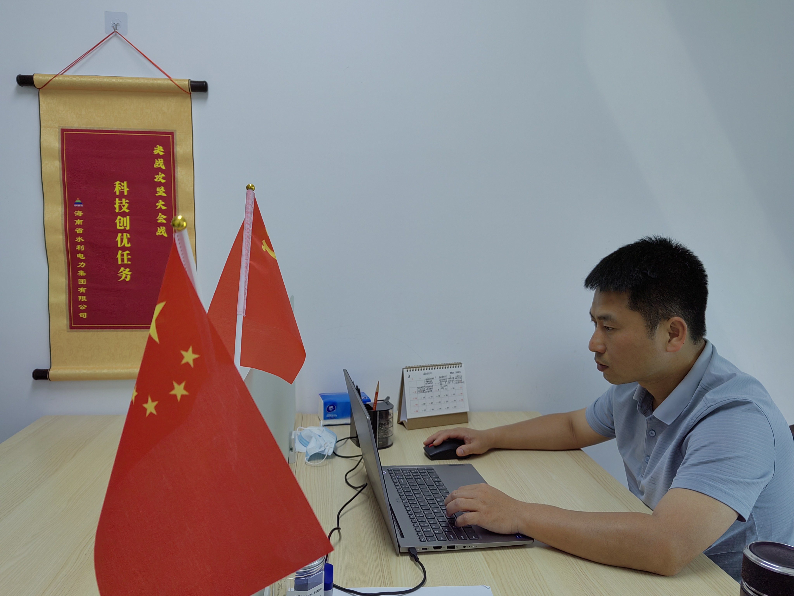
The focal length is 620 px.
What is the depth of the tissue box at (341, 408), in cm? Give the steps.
Edge pixels: (318, 402), (371, 401)
Physical size ≈ 15.2 cm
Size in pixels = √((371 − 318)² + (402 − 401)²) = 53 px
Distance = focal length × physical size / size in pixels = 620 × 15.2 / 53 = 177.8 cm
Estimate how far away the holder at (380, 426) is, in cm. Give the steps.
Edge pixels: (377, 401), (390, 446)
Physical size ≈ 12.1 cm
Size in pixels = √((390 − 377)² + (446 − 401)²) = 47 px
Distance = focal length × physical size / size in pixels = 620 × 12.1 / 47 = 159.6 cm
